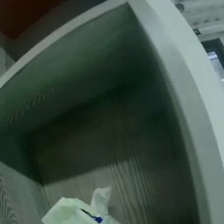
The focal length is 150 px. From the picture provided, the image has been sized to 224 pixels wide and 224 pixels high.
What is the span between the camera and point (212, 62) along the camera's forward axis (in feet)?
8.945

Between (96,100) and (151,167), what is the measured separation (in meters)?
0.130

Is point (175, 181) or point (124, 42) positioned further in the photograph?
point (175, 181)

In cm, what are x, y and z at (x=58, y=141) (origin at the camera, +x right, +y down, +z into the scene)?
(-9.3, 4.7, 24.2)

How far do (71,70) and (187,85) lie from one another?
4.26 inches

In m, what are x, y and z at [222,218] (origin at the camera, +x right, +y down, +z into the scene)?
(0.065, 0.055, 0.056)

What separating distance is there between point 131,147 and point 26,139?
0.658 ft

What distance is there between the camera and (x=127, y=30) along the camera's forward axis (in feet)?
0.397

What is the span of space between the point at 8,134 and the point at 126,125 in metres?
0.192

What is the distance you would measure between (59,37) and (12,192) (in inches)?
8.74

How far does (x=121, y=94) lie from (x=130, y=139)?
0.068m

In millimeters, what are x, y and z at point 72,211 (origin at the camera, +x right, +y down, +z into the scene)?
(-34, 81, 100)

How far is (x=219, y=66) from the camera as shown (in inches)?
104.90

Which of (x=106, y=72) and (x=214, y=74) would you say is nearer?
(x=106, y=72)

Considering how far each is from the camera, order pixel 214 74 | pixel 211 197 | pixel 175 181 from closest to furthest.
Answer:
1. pixel 211 197
2. pixel 175 181
3. pixel 214 74

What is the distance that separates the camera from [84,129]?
0.232 m

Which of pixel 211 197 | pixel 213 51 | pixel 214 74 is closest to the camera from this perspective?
pixel 211 197

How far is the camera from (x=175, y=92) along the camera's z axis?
8.3cm

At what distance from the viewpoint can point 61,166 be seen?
0.231 meters

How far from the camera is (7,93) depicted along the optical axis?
134 millimetres

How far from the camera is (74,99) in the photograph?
0.676ft

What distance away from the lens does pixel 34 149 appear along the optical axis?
25.5cm

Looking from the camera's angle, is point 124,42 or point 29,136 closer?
point 124,42
